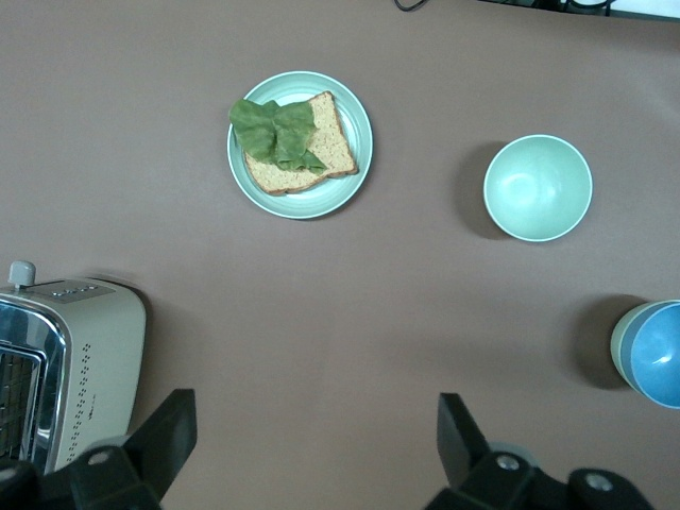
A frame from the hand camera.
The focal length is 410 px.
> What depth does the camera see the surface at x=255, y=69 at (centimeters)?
58.2 centimeters
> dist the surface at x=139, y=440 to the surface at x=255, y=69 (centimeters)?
56.9 centimeters
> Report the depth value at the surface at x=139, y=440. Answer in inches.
4.6 inches
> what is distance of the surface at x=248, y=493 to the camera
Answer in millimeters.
615 millimeters
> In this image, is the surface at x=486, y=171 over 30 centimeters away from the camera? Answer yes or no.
Yes
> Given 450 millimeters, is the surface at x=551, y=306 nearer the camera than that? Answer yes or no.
No
